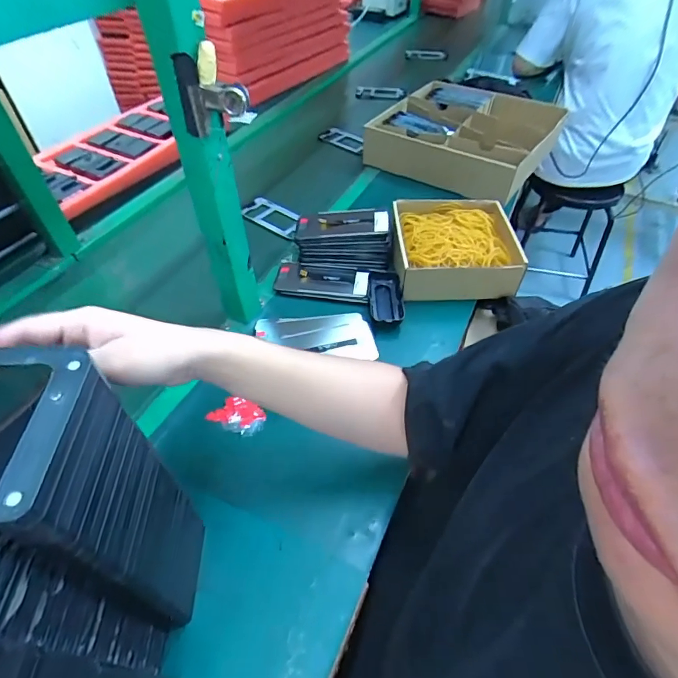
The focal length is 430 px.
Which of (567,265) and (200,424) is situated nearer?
(200,424)

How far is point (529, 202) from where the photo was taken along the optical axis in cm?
217.5

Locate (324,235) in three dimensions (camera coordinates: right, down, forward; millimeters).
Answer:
(-25, -175, 721)

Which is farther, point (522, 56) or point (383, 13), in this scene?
point (383, 13)

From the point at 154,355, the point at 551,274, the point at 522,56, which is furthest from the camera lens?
the point at 551,274

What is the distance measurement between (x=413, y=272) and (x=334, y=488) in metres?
0.349

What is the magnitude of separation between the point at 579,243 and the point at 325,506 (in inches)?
80.56

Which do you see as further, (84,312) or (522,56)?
(522,56)

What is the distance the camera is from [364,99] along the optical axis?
4.698ft

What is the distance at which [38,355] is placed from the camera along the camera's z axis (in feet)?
0.828

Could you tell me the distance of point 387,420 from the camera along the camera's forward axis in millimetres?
428

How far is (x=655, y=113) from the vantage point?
1.363 meters

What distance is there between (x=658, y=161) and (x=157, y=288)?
7.846ft

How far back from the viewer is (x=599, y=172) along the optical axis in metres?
1.468

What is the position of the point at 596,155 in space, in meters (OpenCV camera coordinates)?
(0.852, -0.609, 1.416)

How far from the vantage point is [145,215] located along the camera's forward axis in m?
0.858

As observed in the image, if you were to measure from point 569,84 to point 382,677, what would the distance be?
1.666 m

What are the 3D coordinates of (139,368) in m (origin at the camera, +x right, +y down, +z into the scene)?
(-0.151, 0.023, 0.322)

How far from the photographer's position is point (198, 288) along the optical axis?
0.838m

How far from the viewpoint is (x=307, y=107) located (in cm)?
137.1

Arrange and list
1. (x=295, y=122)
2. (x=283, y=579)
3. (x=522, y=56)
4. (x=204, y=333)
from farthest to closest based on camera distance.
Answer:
(x=522, y=56) → (x=295, y=122) → (x=283, y=579) → (x=204, y=333)

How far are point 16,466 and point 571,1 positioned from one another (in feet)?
5.953

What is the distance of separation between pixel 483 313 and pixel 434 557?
0.491 m
